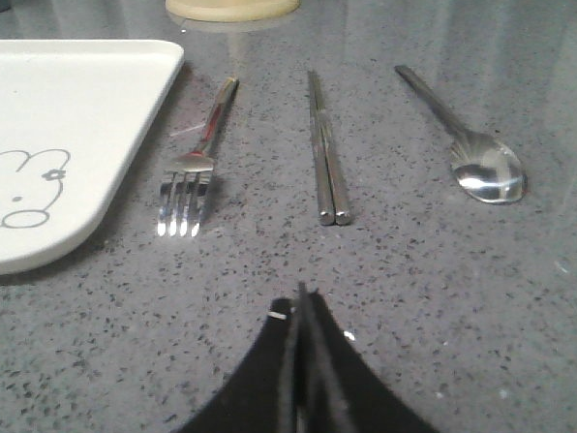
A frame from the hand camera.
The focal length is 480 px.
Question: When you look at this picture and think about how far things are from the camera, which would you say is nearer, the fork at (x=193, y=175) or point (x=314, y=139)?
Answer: The fork at (x=193, y=175)

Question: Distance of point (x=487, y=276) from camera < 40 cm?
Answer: Yes

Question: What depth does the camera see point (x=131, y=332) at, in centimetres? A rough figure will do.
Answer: 17 cm

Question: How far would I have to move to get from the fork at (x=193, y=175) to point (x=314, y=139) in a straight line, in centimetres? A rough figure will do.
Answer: 8 cm

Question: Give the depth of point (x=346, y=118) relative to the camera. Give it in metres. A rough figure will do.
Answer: 0.31 m

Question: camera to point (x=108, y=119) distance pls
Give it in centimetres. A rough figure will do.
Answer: 30 cm

